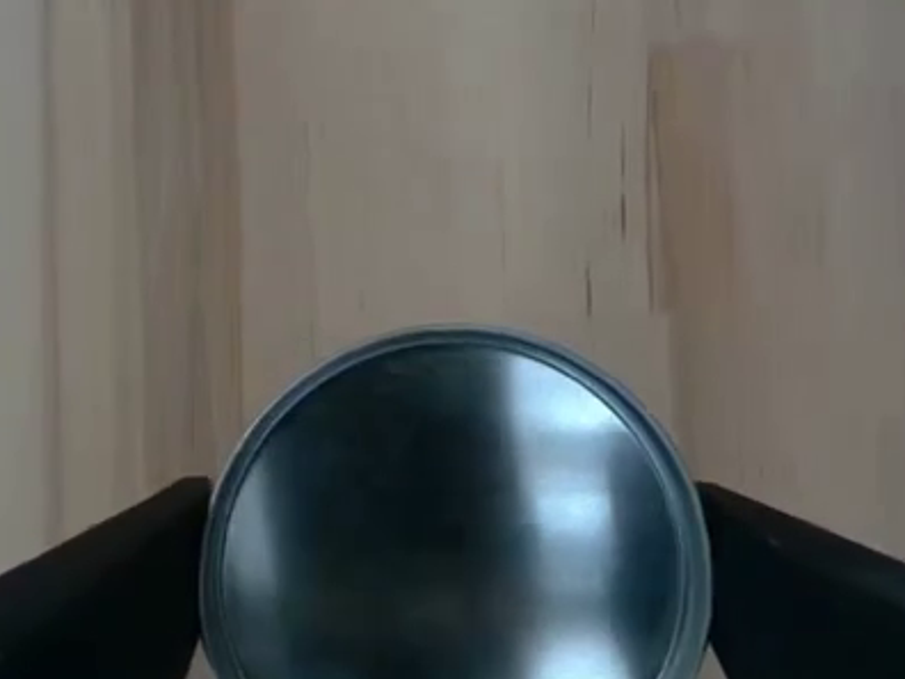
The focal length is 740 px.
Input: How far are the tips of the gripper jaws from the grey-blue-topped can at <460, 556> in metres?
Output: Roughly 0.012 m.
